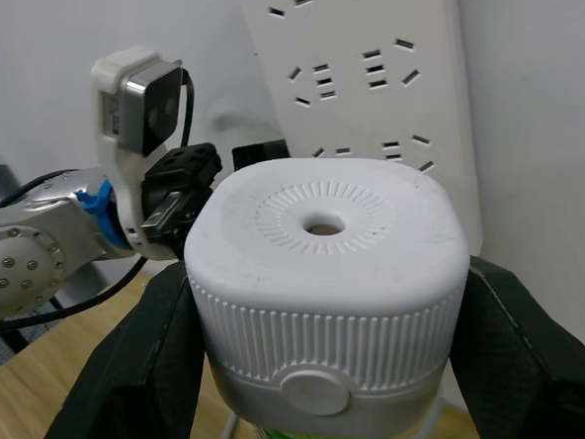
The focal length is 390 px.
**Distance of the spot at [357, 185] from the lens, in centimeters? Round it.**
Approx. 10cm.

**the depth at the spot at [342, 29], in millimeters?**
Approx. 165mm.

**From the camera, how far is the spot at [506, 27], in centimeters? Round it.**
Approx. 18cm.

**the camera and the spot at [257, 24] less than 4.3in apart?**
No.

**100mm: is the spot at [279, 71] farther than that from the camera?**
Yes.

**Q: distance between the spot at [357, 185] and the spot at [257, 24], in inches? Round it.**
Approx. 5in.

